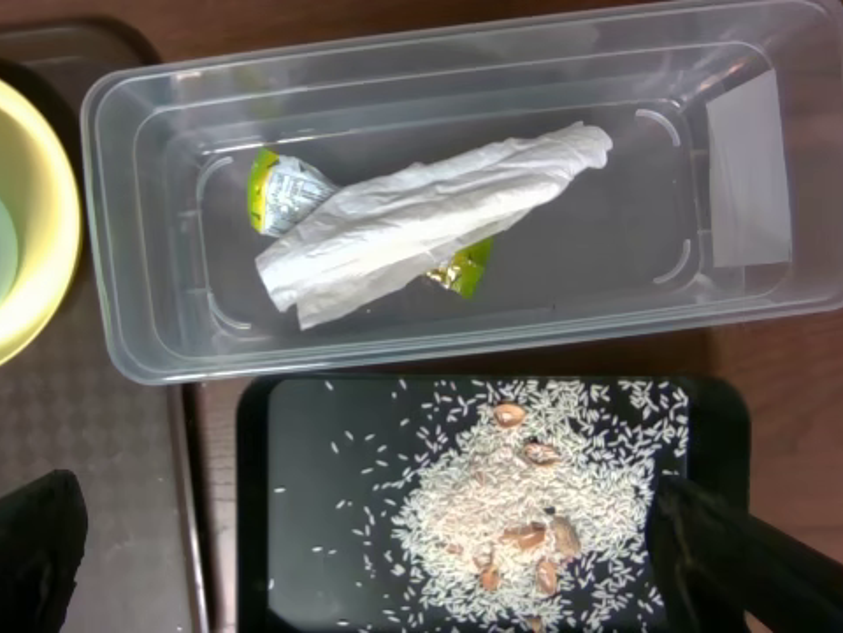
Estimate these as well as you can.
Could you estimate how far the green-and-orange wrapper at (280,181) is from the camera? ~12 in.
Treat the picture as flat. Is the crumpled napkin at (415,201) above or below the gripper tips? Above.
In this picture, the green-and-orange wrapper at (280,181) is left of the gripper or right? Left.
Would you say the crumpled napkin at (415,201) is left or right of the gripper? Right.
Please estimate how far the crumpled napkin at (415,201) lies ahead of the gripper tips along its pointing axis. ~9 in.
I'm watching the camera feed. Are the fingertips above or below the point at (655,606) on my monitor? Above.
